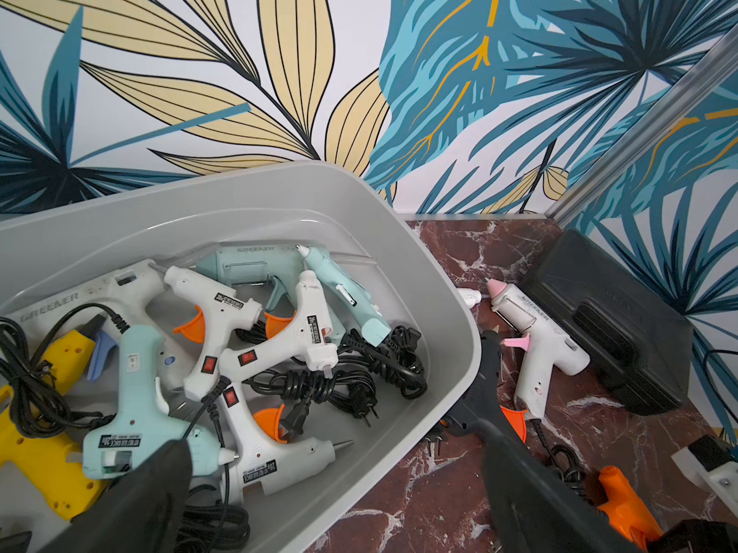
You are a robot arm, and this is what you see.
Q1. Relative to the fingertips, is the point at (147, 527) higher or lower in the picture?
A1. Lower.

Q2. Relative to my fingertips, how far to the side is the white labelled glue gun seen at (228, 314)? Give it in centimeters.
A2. Left: 11.0 centimeters.

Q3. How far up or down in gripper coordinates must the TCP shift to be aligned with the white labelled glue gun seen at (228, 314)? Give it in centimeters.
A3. Down: 8.7 centimeters.

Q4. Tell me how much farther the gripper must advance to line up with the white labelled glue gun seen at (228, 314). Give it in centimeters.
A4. 20.2 centimeters.

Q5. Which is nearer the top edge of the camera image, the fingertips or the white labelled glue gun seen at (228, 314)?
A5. The white labelled glue gun seen at (228, 314).

